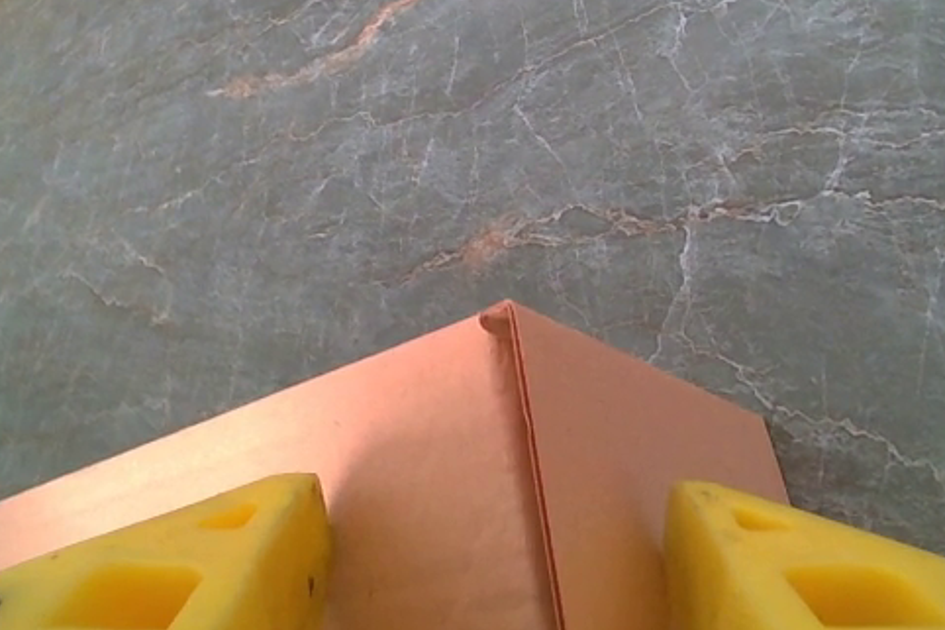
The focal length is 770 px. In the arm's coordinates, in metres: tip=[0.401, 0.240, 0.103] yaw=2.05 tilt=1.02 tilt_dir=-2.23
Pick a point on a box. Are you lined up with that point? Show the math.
Box: pixel (432, 454)
Going straight down, the gripper lands at: (499, 519)
Offset right in the image ≈ -0.001 m
Offset up in the image ≈ 0.006 m
Image right, in the arm's axes = (cos(yaw), sin(yaw)) = (cos(2.05), sin(2.05)) = (-0.461, 0.887)
Image up, in the arm's axes = (-sin(yaw), cos(yaw)) = (-0.887, -0.461)
Move = offset right × image right + offset up × image up = -0.001 × (-0.461, 0.887) + 0.006 × (-0.887, -0.461) = (-0.005, -0.004) m
New position = tip + move = (0.401, 0.240) + (-0.005, -0.004) = (0.396, 0.236) m
Length of the move = √((-0.005)² + (-0.004)²) = 0.006 m
Lined up (within 0.02 m)? 0.006 < 0.02, so yes
